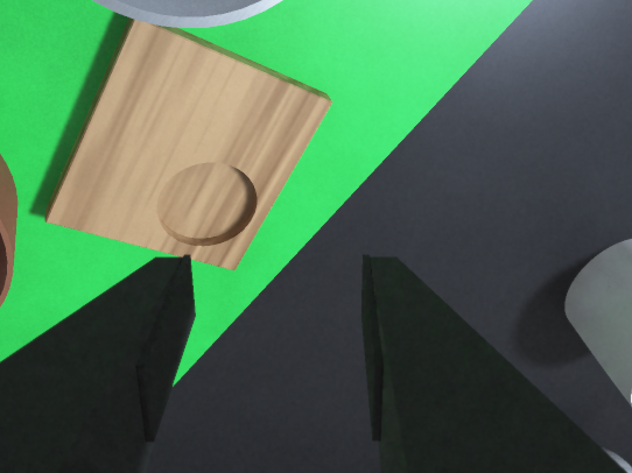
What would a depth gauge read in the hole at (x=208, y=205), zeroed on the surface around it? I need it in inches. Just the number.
0.2
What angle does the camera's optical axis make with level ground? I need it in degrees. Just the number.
50
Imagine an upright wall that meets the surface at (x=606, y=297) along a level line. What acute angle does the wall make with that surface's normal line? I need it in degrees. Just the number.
86
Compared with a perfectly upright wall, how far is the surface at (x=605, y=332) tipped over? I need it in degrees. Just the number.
4
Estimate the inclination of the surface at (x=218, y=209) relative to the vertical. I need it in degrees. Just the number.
90
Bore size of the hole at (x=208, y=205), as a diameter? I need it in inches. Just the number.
1.5
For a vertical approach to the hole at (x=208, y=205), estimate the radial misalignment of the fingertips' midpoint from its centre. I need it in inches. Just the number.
1.9
